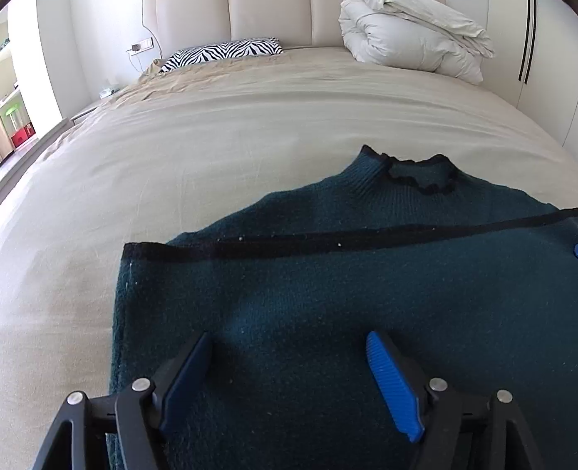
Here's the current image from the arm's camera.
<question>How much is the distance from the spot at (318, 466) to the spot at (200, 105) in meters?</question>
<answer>0.494 m.</answer>
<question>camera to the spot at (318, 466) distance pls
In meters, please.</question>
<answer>0.069 m.</answer>
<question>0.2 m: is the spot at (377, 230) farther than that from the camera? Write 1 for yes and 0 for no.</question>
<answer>0</answer>
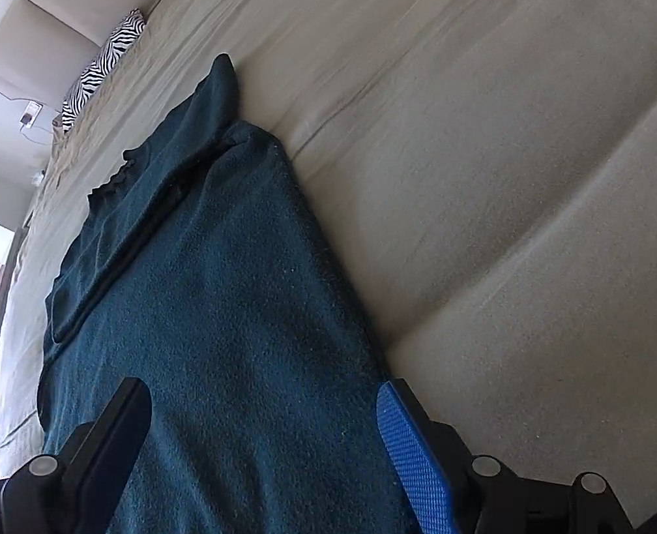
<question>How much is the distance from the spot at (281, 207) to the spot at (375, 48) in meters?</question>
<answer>0.150 m.</answer>
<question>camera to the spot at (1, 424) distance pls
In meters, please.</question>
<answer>0.563 m.</answer>
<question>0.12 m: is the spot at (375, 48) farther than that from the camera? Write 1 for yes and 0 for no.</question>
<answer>1</answer>
